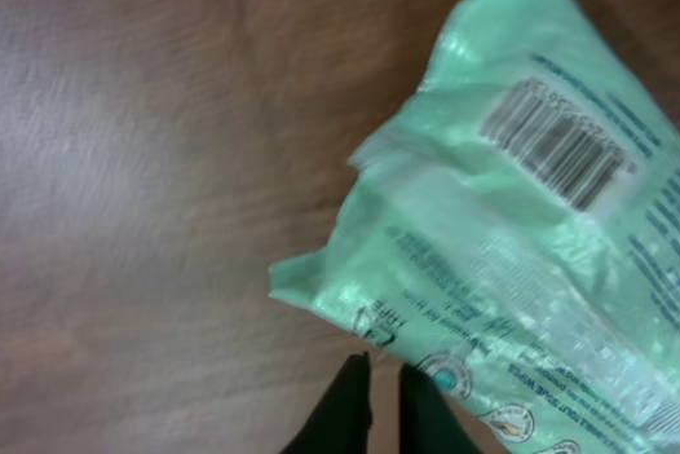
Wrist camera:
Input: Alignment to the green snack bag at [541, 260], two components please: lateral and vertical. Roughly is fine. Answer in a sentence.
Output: Move 32 millimetres to the right and 29 millimetres up to align with the green snack bag.
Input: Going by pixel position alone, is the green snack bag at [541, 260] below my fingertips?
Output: No.
